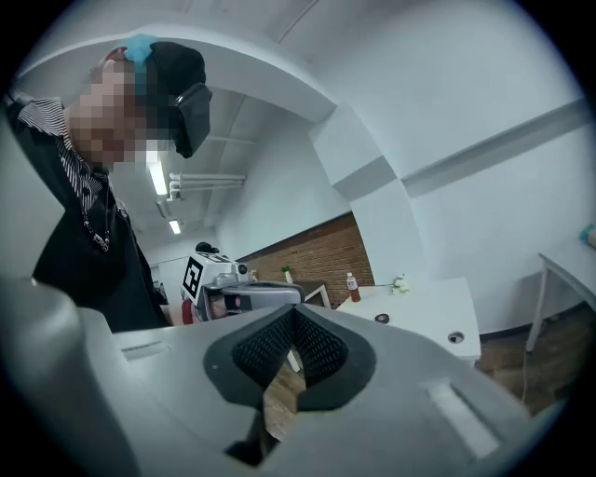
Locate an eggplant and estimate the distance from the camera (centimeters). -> The camera can't see the eggplant from here.
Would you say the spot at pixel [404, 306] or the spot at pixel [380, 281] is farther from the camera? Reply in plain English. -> Looks like the spot at pixel [380, 281].
